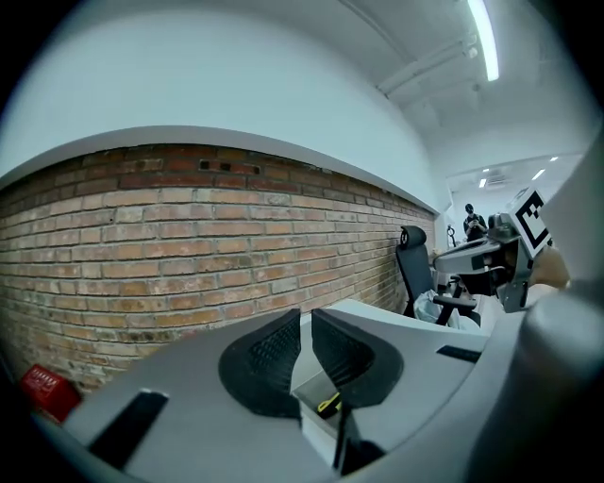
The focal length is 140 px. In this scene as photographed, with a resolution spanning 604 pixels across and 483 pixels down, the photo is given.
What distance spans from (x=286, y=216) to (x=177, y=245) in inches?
15.55

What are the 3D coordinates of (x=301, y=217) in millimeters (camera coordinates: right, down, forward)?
(-5, -99, 594)

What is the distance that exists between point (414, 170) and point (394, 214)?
676mm

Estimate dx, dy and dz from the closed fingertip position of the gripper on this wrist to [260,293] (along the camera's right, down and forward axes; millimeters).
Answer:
(-161, 140, 382)

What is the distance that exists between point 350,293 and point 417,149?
6.942ft

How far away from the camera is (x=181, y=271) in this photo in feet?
1.18

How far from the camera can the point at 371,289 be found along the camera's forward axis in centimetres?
83.6

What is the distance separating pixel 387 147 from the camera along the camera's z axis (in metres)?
0.83

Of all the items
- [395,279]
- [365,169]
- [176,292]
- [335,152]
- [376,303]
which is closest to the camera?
[176,292]

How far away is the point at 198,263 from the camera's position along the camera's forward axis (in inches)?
15.37

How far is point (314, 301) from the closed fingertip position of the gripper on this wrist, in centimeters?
54.8

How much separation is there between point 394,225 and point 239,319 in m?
1.20

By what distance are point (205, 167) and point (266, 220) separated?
290 mm

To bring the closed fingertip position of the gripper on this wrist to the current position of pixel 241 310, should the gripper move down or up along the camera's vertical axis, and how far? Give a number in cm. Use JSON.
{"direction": "down", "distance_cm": 19.3}

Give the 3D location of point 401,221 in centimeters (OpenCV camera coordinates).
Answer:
(88.7, -17.8, 112.6)

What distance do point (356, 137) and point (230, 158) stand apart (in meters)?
0.62

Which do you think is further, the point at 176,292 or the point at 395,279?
the point at 395,279

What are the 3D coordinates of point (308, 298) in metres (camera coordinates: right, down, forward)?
(0.023, 0.251, 0.594)

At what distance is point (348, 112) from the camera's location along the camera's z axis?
610 millimetres

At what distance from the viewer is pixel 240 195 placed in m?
0.47

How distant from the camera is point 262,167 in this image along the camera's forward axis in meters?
0.51

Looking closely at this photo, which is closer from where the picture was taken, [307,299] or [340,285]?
[307,299]

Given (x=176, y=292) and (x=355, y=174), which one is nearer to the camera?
(x=176, y=292)

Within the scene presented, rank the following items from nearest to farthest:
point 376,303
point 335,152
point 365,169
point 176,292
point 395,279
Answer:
point 176,292
point 335,152
point 365,169
point 376,303
point 395,279

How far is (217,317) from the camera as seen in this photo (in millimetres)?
406

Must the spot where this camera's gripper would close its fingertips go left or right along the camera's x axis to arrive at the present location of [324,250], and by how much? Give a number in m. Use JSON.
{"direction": "right", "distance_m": 0.090}

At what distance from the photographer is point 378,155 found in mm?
737
